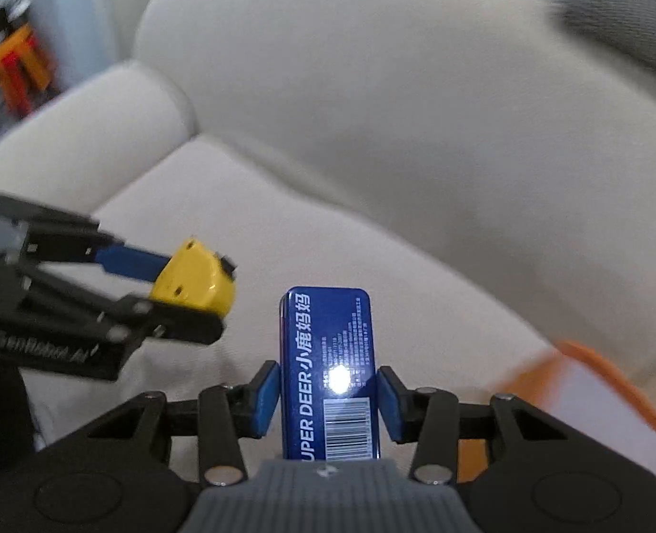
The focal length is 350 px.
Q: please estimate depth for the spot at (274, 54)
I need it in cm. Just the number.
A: 35.0
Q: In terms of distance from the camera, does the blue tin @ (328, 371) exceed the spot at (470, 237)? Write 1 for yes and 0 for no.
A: 0
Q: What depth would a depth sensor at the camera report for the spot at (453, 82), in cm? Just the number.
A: 27.7
